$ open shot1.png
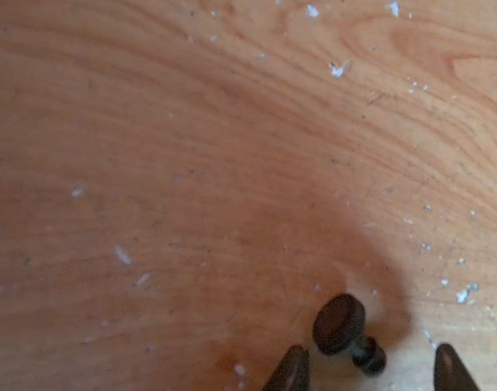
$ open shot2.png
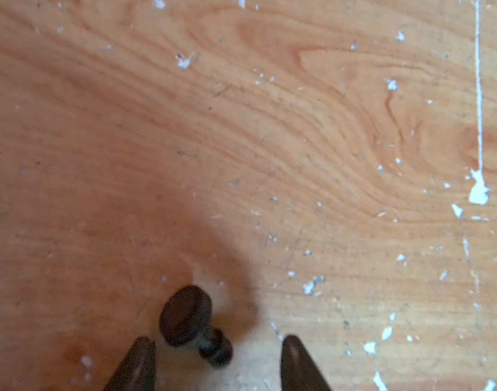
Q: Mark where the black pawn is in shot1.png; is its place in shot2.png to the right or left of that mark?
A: left
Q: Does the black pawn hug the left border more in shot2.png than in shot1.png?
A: yes
